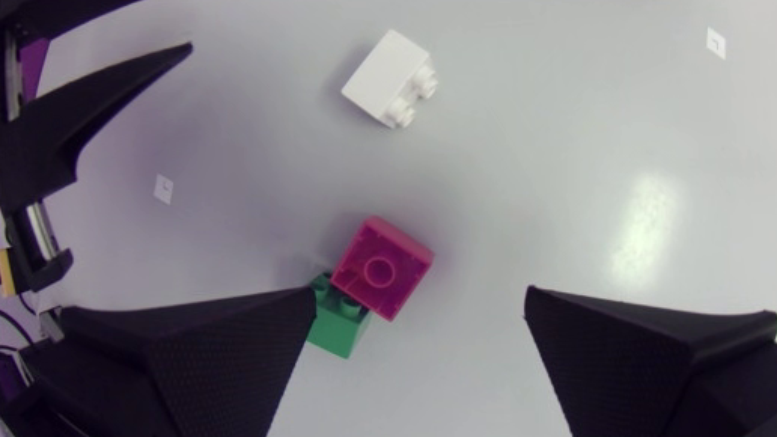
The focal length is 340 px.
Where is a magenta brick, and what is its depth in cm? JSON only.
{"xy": [386, 262], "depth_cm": 14.2}
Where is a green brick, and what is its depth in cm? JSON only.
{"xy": [342, 320], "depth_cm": 13.1}
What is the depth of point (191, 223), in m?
0.170
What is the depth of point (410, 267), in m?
0.141
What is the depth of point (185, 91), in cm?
16.3
